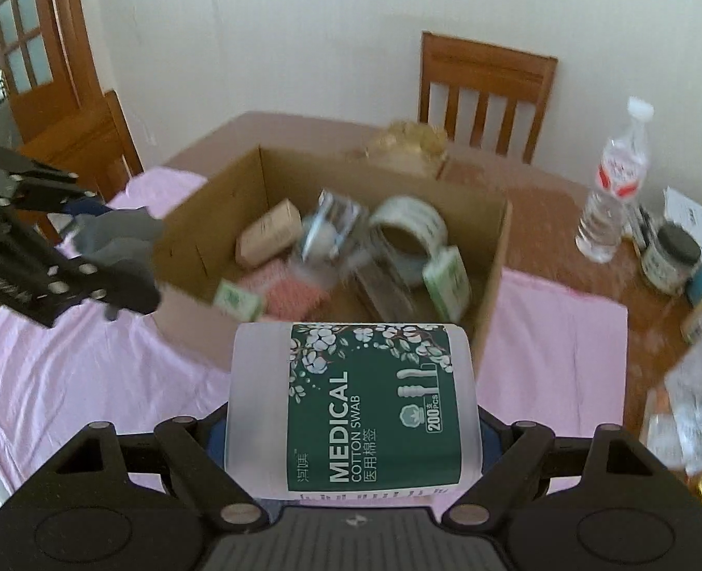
Give me the range from the camera to the spot at pixel column 574, row 307. In cm, please. A rough figure will do. Don't use digits.
Answer: thirty-eight centimetres
Give me the range from the camera to the spot at pixel column 646, row 408. In cm, please. A rough figure will do. Don't use digits.
Answer: twenty-eight centimetres
Give me the range from the camera to the spot at pixel column 427, row 95. In cm, please. A rough figure will do. Don't use digits.
Answer: one hundred one centimetres
Give me the range from the camera to the spot at pixel column 583, row 154. In cm, please. A rough figure will do. Don't use digits.
Answer: ninety-seven centimetres
Give me the range from the camera to the spot at pixel column 679, row 276. In cm, please. A rough figure will do. Don't use digits.
Answer: thirty-six centimetres
Give me the range from the camera to the spot at pixel column 322, row 243. In cm, please. A rough figure will do. Don't use digits.
Answer: thirty-six centimetres
